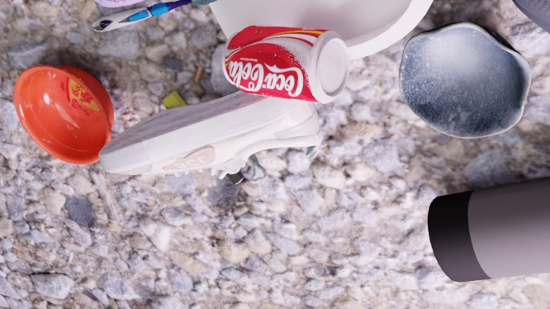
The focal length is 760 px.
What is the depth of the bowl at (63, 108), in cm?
87.0
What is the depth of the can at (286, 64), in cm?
67.6
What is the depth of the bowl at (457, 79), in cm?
64.7
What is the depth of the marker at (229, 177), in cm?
83.3
